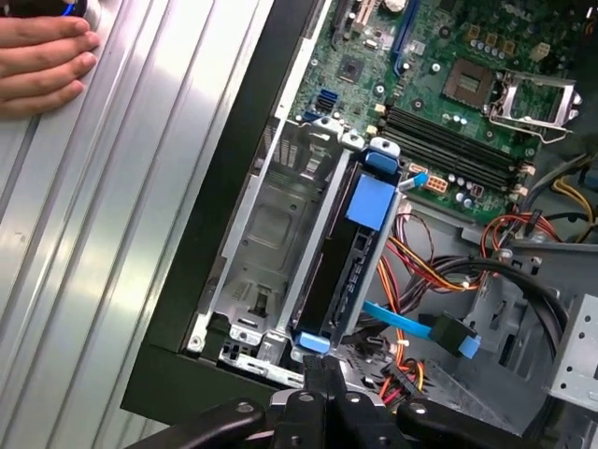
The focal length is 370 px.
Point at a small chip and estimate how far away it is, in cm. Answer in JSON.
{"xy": [349, 70], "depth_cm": 34.2}
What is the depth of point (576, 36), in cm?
35.7
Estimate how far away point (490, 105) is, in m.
0.350
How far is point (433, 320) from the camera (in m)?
0.362
